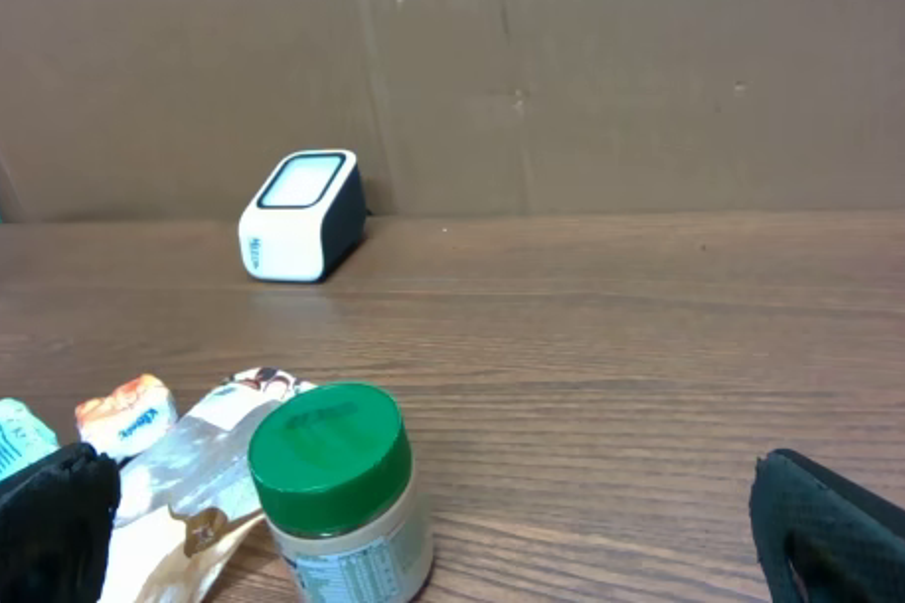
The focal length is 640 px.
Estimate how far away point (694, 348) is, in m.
0.413
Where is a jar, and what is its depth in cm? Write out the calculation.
Location: (330, 455)
Edges: (270, 519), (415, 480)
Apparent size = √((415 − 270)² + (519 − 480)²) = 150 px
Actual size ≈ 5.9 cm
Distance from the camera = focal length × actual size / apparent size = 640 × 5.9 / 150 = 25.2 cm
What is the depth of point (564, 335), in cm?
45.0
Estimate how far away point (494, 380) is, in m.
0.416
